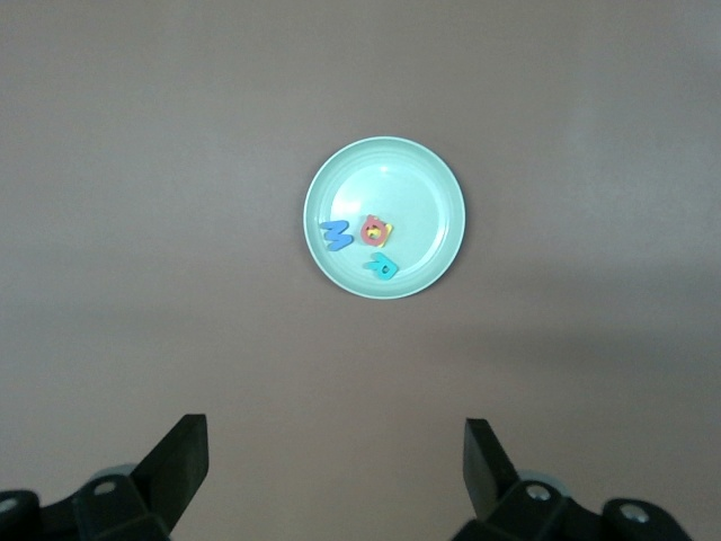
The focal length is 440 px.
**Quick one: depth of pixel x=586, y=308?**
about 0.556 m

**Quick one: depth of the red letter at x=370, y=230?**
about 0.555 m

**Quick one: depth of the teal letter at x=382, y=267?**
about 0.559 m

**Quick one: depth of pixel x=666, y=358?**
about 0.555 m

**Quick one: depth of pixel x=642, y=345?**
about 0.555 m

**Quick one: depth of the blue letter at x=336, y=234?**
about 0.560 m

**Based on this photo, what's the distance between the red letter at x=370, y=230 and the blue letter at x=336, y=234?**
about 0.044 m

